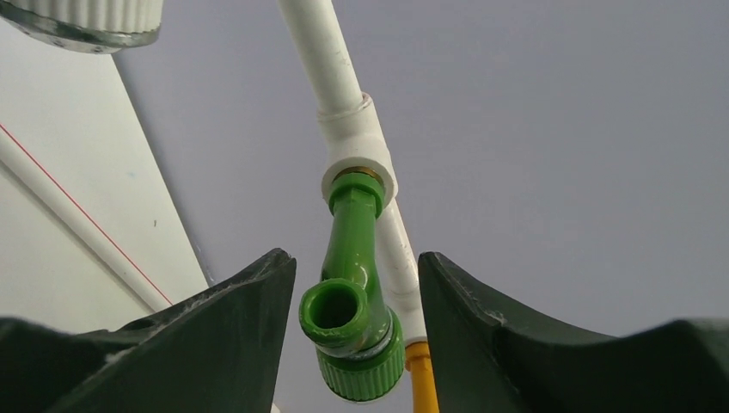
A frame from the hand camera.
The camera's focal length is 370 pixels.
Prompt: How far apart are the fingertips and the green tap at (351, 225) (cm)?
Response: 1.0

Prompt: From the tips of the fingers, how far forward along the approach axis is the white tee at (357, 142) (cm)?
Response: 6.8

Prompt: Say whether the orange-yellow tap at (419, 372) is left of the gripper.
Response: Nope

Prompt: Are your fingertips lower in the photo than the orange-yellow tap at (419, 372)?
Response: Nope

